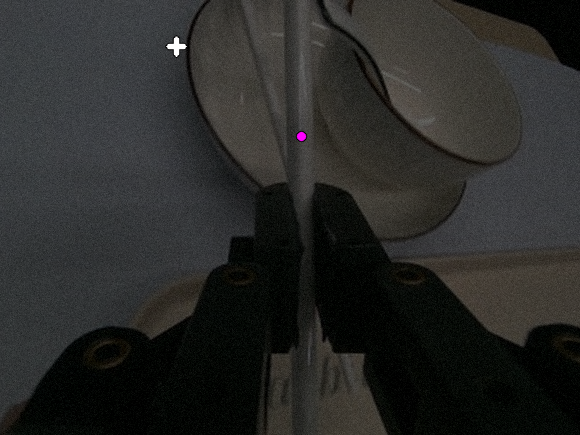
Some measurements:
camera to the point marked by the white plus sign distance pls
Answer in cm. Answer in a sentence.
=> The camera is separated from the point marked by the white plus sign by 23.0 cm.
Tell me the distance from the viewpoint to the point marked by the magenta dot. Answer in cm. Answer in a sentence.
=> The point marked by the magenta dot appears at a camera distance of 10.6 cm.
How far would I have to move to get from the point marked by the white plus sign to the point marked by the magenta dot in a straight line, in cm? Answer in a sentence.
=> The distance separating the point marked by the white plus sign and the point marked by the magenta dot is roughly 16.4 cm.
